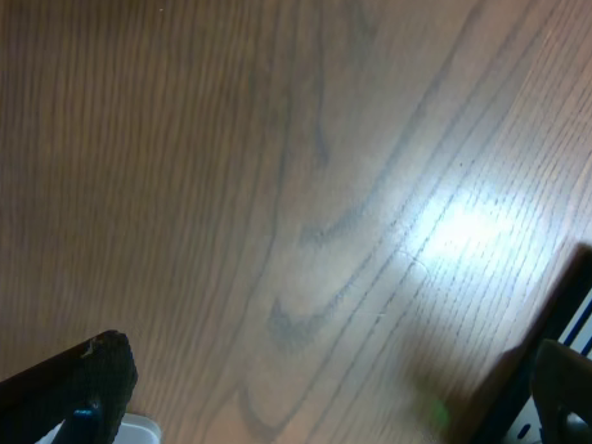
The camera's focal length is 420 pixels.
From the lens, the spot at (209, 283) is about 0.281 meters away.
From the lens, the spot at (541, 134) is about 0.258 meters away.
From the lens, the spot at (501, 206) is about 0.275 meters away.
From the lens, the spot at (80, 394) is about 0.081 meters away.
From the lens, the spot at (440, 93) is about 0.244 meters away.
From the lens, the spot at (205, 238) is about 0.268 meters away.
